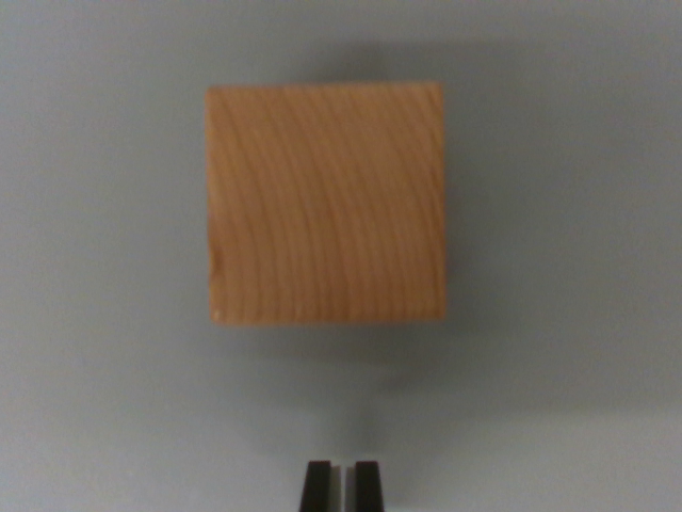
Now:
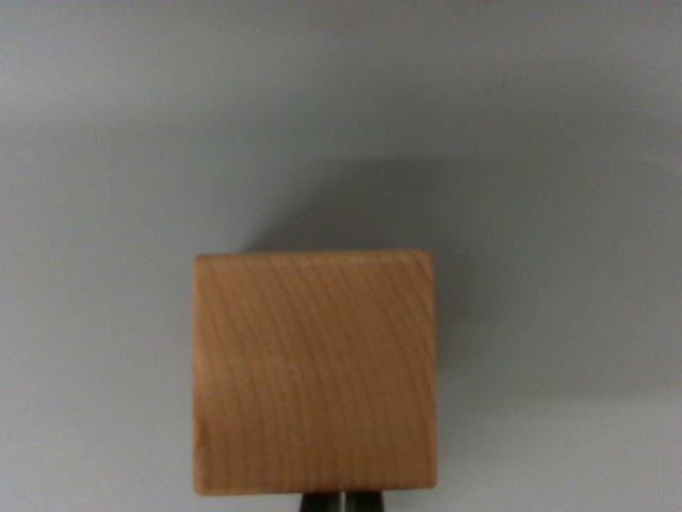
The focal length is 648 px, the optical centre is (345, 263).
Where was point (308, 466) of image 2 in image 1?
moved
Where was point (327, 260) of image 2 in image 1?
moved
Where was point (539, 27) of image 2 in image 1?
out of view
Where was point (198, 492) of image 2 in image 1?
moved
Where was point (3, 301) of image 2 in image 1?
out of view
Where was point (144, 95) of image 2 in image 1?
out of view
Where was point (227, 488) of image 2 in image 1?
moved
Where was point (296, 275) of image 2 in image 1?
moved
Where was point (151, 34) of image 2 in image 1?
out of view
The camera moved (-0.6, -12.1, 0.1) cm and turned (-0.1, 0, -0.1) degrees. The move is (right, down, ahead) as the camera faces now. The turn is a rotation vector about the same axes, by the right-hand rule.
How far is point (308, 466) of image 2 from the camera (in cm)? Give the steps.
In image 1: it moved, so can't triangulate
Estimated depth ≈ 11.8 cm
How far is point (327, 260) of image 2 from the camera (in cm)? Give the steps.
In image 1: it moved, so can't triangulate
Estimated depth ≈ 11.8 cm
